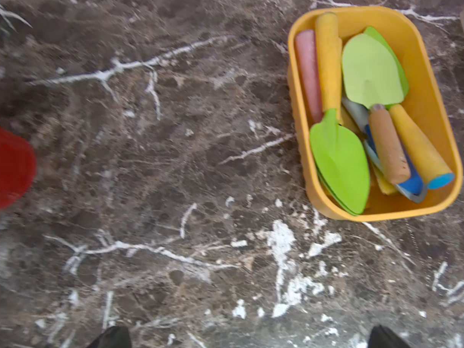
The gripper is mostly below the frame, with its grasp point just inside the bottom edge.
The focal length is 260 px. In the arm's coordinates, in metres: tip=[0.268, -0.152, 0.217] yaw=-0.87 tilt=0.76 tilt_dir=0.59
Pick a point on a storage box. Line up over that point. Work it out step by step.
Storage box: at (422, 103)
Where the gripper would land: (231, 295)
Gap right in the image ≈ 0.221 m
Gap up in the image ≈ 0.201 m
Image right, in the arm's axes = (cos(yaw), sin(yaw)) = (cos(-0.87), sin(-0.87)) = (0.645, -0.764)
Image up, in the arm's axes = (-sin(yaw), cos(yaw)) = (0.764, 0.645)
Move = gap right × image right + gap up × image up = 0.221 × (0.645, -0.764) + 0.201 × (0.764, 0.645) = (0.296, -0.039) m
Target = tip + move = (0.268, -0.152) + (0.296, -0.039) = (0.564, -0.191) m
Length of the move = √(0.296² + (-0.039)²) = 0.299 m
Lined up before moving (within 0.02 m)? 0.299 ≥ 0.02, so no
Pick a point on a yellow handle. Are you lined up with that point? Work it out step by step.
Yellow handle: at (326, 24)
Where the gripper would land: (231, 295)
Gap right in the image ≈ 0.106 m
Gap up in the image ≈ 0.289 m
Image right, in the arm's axes = (cos(yaw), sin(yaw)) = (cos(-0.87), sin(-0.87)) = (0.645, -0.764)
Image up, in the arm's axes = (-sin(yaw), cos(yaw)) = (0.764, 0.645)
Move = gap right × image right + gap up × image up = 0.106 × (0.645, -0.764) + 0.289 × (0.764, 0.645) = (0.289, 0.105) m
Target = tip + move = (0.268, -0.152) + (0.289, 0.105) = (0.557, -0.047) m
Length of the move = √(0.289² + 0.105²) = 0.307 m
Lined up (within 0.02 m)? 0.307 ≥ 0.02, so no
